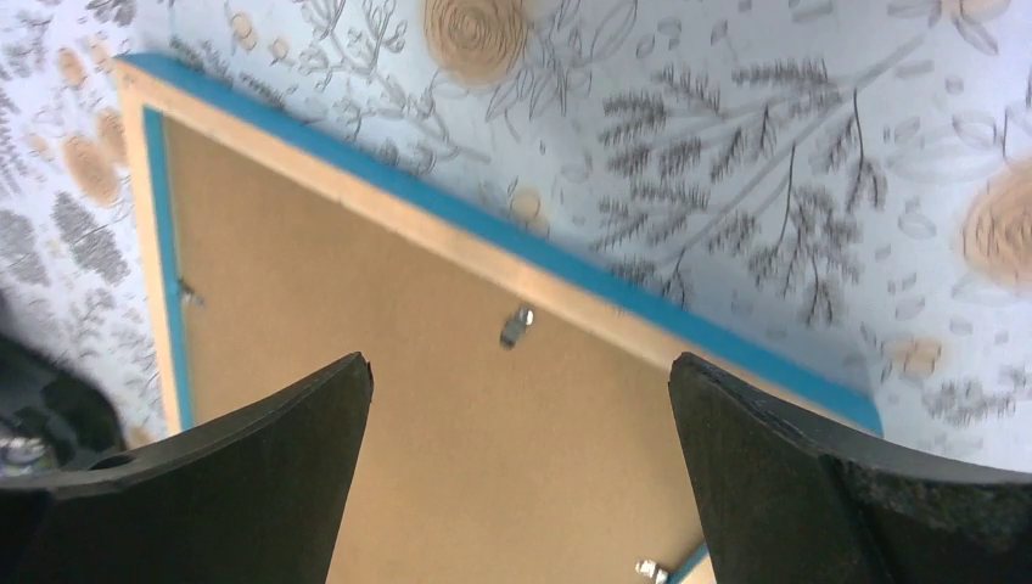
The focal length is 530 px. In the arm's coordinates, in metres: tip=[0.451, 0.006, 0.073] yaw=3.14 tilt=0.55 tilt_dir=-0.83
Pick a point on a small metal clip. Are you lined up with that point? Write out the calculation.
Small metal clip: pixel (521, 321)
Where the gripper would land: (574, 287)
Offset right in the image ≈ -0.027 m
Offset up in the image ≈ -0.027 m
Image right, in the arm's axes = (cos(yaw), sin(yaw)) = (cos(3.14), sin(3.14)) = (-1.000, 0.002)
Image up, in the arm's axes = (-sin(yaw), cos(yaw)) = (-0.002, -1.000)
Move = offset right · image right + offset up · image up = -0.027 · (-1.000, 0.002) + (-0.027) · (-0.002, -1.000) = (0.027, 0.027) m
Target = tip + move = (0.451, 0.006) + (0.027, 0.027) = (0.478, 0.033) m
Length of the move = √(0.027² + 0.027²) = 0.038 m
Lined up (within 0.02 m)? 0.038 ≥ 0.02, so no
